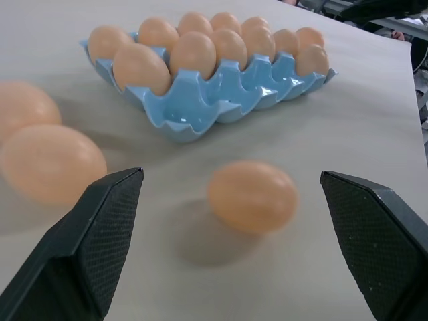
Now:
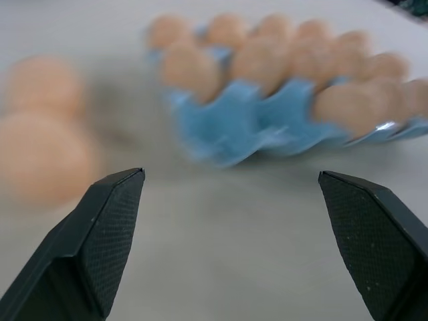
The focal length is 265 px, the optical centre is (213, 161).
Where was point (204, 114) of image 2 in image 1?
[165, 102]
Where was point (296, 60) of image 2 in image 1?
[221, 46]
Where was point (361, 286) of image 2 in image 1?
on the gripper
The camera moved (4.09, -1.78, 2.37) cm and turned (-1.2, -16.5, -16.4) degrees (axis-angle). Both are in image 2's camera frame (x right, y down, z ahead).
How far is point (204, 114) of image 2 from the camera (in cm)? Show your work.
Match in image 1: (165, 102)
Lens distortion: small
Corrected for the turn = (165, 102) rotated by (1.2, 16.5, 16.4) degrees = (260, 96)
Shift in x = 260 - 204 = 56 px
Pixels from centre = 260 - 213 = 47 px
Depth = (focal length × move right - pixels from centre × move ahead) / shift = (265 × 4.09 - 47 × 2.37) / 56 = (1083.85 - 111.39) / 56 = 972.46 / 56 = 17.4 cm
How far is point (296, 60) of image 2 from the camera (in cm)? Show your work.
Match in image 1: (221, 46)
Lens distortion: small
Corrected for the turn = (221, 46) rotated by (1.2, 16.5, 16.4) degrees = (336, 50)
Shift in x = 336 - 296 = 40 px
Pixels from centre = 336 - 213 = 123 px
Depth = (focal length × move right - pixels from centre × move ahead) / shift = (265 × 4.09 - 123 × 2.37) / 40 = (1083.85 - 291.51) / 40 = 792.34 / 40 = 19.8 cm
